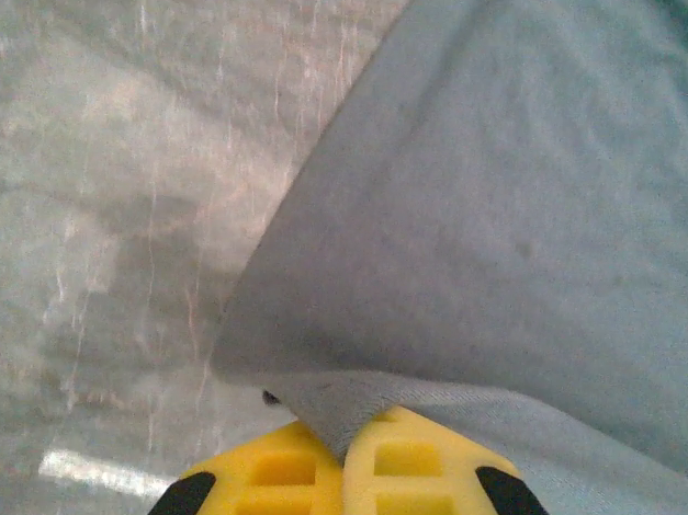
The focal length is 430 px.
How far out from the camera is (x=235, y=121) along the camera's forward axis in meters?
0.162

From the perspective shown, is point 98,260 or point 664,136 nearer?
point 98,260

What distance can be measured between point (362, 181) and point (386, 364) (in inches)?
3.25

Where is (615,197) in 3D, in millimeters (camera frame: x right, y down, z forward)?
(155, -34, 246)

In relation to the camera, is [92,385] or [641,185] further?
[641,185]

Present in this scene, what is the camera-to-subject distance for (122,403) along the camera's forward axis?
0.502ft

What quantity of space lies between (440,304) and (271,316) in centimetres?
8.1

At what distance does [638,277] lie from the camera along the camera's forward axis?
0.853 ft

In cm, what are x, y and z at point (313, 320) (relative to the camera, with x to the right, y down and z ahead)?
(-1.3, 2.6, 18.0)

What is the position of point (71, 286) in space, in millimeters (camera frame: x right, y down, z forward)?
(-92, 10, 144)

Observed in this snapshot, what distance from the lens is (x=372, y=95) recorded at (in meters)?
0.183

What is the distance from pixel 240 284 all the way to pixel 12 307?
0.074 meters

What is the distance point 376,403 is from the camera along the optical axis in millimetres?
83

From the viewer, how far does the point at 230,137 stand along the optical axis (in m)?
0.161

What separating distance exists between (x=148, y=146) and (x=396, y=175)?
10.0 cm

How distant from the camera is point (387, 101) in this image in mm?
186

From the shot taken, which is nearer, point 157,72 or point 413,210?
point 157,72

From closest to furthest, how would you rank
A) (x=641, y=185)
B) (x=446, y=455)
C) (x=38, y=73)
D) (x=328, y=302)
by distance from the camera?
(x=446, y=455)
(x=38, y=73)
(x=328, y=302)
(x=641, y=185)

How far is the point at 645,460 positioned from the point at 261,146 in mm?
300

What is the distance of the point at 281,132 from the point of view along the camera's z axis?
0.169 m

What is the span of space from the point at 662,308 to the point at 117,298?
1.004 ft

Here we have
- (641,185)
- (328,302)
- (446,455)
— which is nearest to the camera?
(446,455)

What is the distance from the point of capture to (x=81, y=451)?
0.149m
